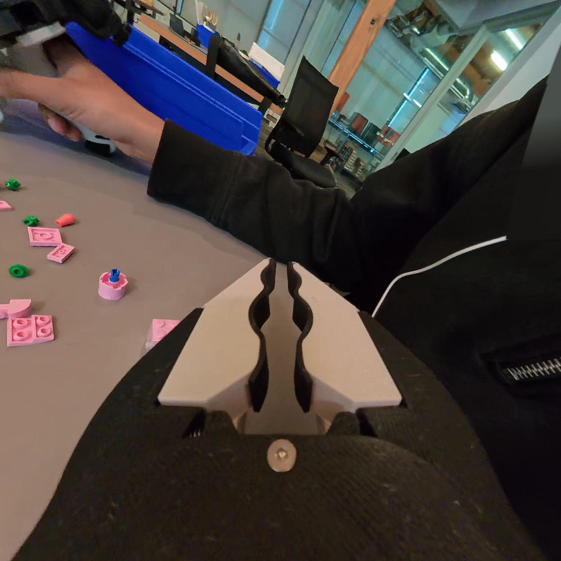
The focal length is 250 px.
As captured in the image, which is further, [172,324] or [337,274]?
[337,274]

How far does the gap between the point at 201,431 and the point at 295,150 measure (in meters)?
2.352

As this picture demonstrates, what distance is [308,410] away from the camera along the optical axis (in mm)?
176

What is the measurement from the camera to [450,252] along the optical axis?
0.708ft

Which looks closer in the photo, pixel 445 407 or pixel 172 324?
pixel 445 407

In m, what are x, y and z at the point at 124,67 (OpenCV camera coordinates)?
(-0.175, -0.239, 0.290)

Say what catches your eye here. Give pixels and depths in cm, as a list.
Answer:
- black sleeve (262, 208): 29.2 cm
- blue bin (182, 86): 29.5 cm

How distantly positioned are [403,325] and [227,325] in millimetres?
196

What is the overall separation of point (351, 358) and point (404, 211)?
0.249 m

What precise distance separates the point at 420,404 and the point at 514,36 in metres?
4.406

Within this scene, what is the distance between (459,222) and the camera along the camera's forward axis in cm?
22.2

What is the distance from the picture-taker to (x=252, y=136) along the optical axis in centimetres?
49.7

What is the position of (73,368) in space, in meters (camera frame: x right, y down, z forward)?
(-0.111, 0.047, 0.135)

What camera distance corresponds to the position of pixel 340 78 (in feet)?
7.477

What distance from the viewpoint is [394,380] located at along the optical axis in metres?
0.068

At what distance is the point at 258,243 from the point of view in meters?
0.311

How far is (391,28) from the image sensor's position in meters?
4.509

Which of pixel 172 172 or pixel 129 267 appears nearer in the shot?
pixel 129 267
